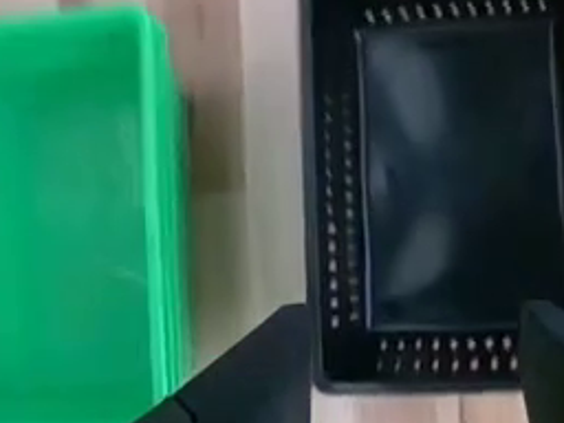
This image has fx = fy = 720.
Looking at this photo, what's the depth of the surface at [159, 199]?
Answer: 25.7 centimeters
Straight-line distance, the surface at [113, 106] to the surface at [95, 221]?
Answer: 5.3 centimeters
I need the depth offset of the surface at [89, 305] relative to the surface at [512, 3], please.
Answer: 4.9 centimeters
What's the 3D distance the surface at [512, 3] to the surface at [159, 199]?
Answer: 15.9 centimeters
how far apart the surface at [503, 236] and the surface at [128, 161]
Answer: 17.0 centimeters
